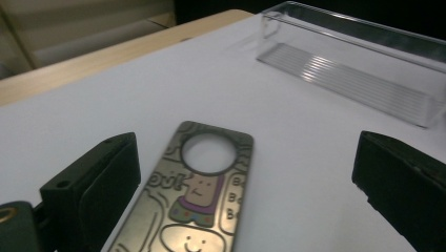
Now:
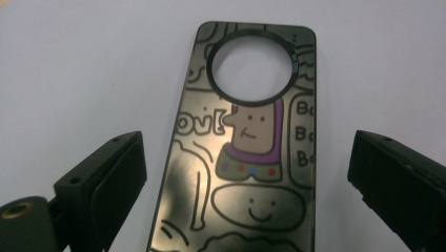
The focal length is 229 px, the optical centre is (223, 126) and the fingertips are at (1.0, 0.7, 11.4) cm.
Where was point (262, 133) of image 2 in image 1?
[206, 193]
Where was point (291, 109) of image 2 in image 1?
[229, 181]
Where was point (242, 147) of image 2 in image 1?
[191, 200]
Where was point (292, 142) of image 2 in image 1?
[225, 202]
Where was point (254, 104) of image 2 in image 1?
[205, 174]
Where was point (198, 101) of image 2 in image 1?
[168, 166]
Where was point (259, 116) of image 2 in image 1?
[207, 182]
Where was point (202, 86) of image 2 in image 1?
[174, 158]
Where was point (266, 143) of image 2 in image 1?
[208, 200]
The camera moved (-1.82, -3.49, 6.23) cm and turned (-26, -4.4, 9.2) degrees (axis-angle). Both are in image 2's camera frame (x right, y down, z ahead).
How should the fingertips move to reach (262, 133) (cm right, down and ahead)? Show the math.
In image 1: (206, 193)
Lens distortion: small
With the camera's turn undone = (206, 193) rotated by (26, 4.4, -9.2) degrees = (226, 88)
Parallax in y = 88 - 133 = -45 px
Pixels from centre = 88 - 126 = -38 px
Depth = (focal length · move down - pixels from centre · move ahead) / parallax = (229 · (-3.49) - (-38) · 6.23) / (-45) = (-799.21 - (-236.74)) / (-45) = -562.47 / (-45) = 12.5 cm
Right of the camera = (x - centre x) · depth / focal length = (262 - 223) · 12.5 / 229 = 2.1 cm
Down from the camera = (y - centre y) · depth / focal length = (133 - 126) · 12.5 / 229 = 0.4 cm
From the fingertips = (right, down, depth) - fingertips = (2.1, 0.4, 12.5) - (1.0, 0.7, 11.4) = (1.1, -0.3, 1.1) cm
Between the fingers? maybe
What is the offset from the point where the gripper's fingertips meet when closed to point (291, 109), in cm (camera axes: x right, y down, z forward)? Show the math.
In image 1: (229, 181)
Lens distortion: small
With the camera's turn undone = (229, 181) rotated by (26, 4.4, -9.2) degrees = (247, 73)
Parallax in x = 247 - 291 = -44 px
Pixels from centre = 247 - 223 = 24 px
Depth = (focal length · move right - pixels from centre · move ahead) / parallax = (229 · (-1.82) - 24 · 6.23) / (-44) = (-416.78 - 149.52) / (-44) = -566.3 / (-44) = 12.9 cm
Right of the camera = (x - centre x) · depth / focal length = (291 - 223) · 12.9 / 229 = 3.8 cm
Down from the camera = (y - centre y) · depth / focal length = (109 - 126) · 12.9 / 229 = -1.0 cm
From the fingertips = (right, down, depth) - fingertips = (3.8, -1.0, 12.9) - (1.0, 0.7, 11.4) = (2.8, -1.7, 1.5) cm
Between the fingers? no
